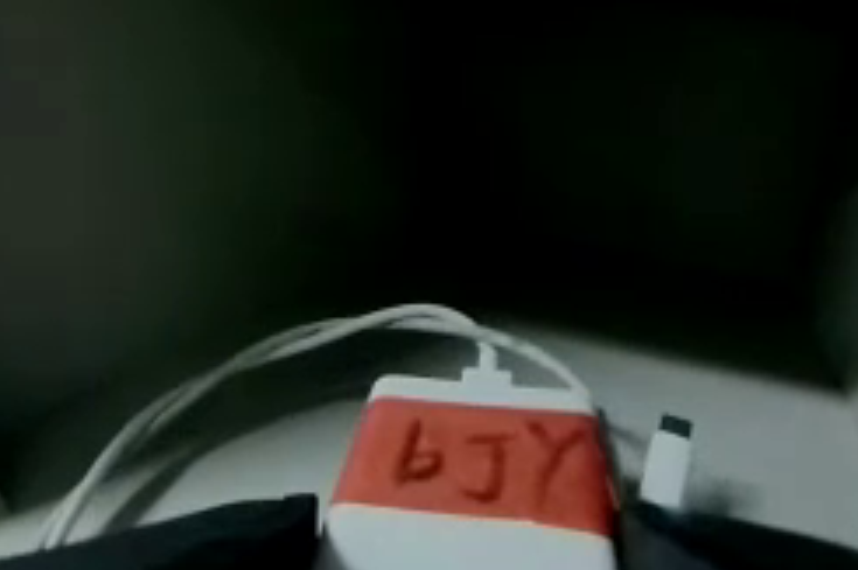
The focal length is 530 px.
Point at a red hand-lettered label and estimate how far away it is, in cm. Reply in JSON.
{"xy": [414, 456], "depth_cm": 10.1}
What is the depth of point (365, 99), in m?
0.29
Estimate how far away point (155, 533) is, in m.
0.06
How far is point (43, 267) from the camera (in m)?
0.13
